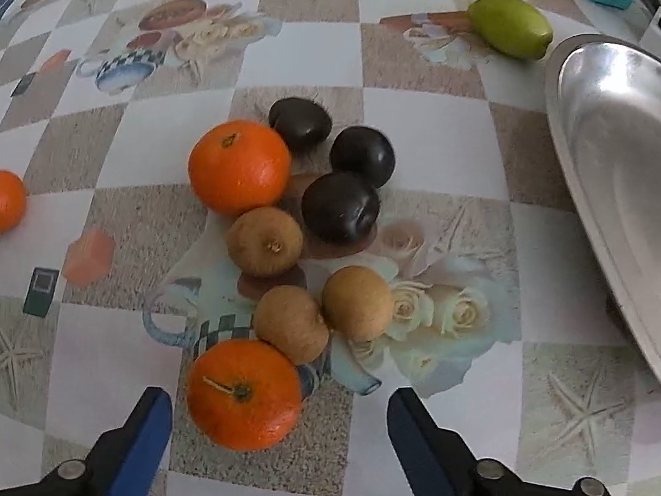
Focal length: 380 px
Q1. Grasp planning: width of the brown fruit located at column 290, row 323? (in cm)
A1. 2.6 cm

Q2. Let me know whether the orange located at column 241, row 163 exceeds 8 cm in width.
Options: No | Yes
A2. No

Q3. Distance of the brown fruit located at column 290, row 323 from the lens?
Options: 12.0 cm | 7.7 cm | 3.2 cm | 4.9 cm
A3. 12.0 cm

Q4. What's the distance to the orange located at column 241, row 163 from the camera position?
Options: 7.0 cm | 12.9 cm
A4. 12.9 cm

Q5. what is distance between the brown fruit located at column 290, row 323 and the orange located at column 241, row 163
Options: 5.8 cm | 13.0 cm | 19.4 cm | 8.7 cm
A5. 5.8 cm

